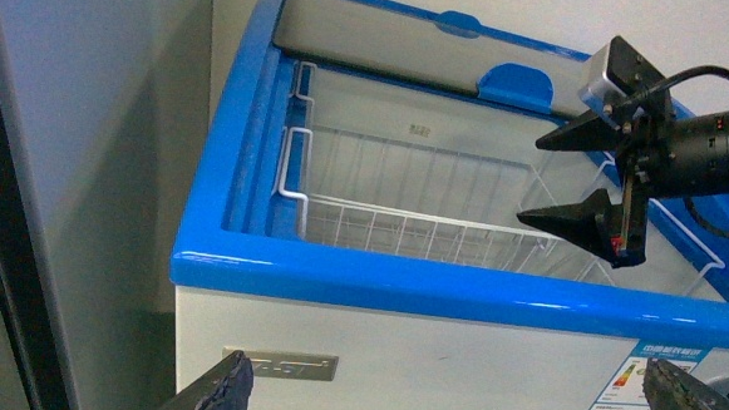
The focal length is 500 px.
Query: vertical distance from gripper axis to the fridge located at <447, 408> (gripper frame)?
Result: Down: 7.9 in
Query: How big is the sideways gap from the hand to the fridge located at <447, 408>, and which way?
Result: Right: 1.0 in
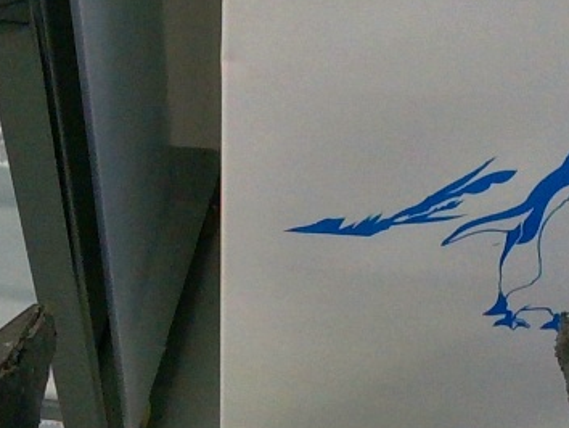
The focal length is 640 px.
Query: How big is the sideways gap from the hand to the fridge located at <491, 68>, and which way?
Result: Right: 3.9 in
